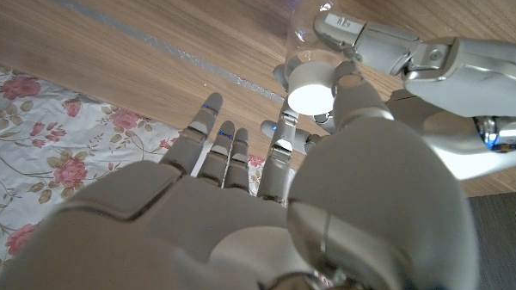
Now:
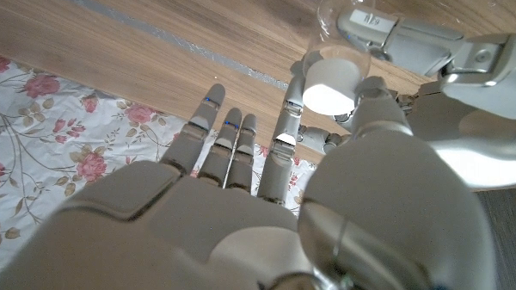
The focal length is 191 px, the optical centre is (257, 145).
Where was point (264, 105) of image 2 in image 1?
[251, 113]
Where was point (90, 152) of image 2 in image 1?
[70, 158]
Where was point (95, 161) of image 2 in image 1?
[74, 167]
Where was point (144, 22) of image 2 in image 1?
[136, 29]
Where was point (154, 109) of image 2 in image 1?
[140, 115]
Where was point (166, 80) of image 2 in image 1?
[155, 86]
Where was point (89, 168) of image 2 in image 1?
[68, 174]
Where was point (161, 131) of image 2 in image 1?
[147, 137]
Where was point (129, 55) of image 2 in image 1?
[118, 60]
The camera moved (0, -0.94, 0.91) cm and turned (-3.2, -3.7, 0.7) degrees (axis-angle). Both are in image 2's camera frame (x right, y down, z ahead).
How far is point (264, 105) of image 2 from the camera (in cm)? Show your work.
In image 1: (251, 113)
Lens distortion: small
Corrected for the turn = (251, 113) rotated by (3.2, 3.7, -0.7) degrees = (263, 102)
Shift in y = 102 - 105 = -3 px, too small to triangulate
Depth by eye ≈ 40.5 cm
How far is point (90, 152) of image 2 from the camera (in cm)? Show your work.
In image 1: (70, 158)
Lens distortion: small
Corrected for the turn = (70, 158) rotated by (3.2, 3.7, -0.7) degrees = (93, 149)
Shift in x = 93 - 90 = 3 px, too small to triangulate
Depth by eye ≈ 43.9 cm
